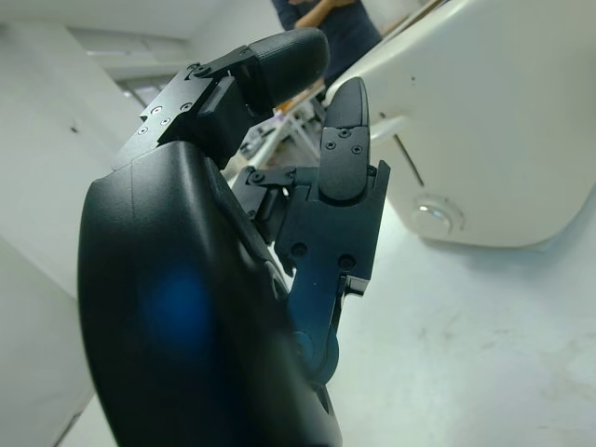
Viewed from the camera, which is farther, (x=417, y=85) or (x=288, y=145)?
(x=288, y=145)

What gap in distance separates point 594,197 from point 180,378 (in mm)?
275

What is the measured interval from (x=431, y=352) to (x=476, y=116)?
151 mm

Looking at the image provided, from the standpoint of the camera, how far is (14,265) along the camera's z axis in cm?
126.0

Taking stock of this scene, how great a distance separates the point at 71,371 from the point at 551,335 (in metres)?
1.682

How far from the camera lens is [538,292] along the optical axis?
6.72 inches

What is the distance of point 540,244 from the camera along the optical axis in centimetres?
19.1

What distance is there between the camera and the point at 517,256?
0.644 feet

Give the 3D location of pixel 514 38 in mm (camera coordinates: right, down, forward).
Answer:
(109, -86, 131)

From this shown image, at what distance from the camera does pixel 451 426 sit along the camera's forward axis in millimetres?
150

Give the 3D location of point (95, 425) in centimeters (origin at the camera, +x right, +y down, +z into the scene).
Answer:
(-32.2, 34.5, 44.5)

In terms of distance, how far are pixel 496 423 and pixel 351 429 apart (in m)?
0.086

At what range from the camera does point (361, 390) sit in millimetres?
198

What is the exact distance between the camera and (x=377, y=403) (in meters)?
0.185

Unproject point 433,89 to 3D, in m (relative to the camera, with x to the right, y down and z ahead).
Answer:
(0.078, -0.069, 0.152)

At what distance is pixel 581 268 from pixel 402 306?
0.375 ft

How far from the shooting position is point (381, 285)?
0.257 metres

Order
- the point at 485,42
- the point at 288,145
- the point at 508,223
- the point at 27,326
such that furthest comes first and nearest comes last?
the point at 288,145, the point at 27,326, the point at 508,223, the point at 485,42

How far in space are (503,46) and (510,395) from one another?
0.587 feet

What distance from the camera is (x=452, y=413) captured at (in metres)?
0.154

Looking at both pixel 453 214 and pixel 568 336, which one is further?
pixel 453 214

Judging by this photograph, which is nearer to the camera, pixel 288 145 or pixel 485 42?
pixel 485 42

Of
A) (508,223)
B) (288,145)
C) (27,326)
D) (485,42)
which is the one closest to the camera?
(485,42)
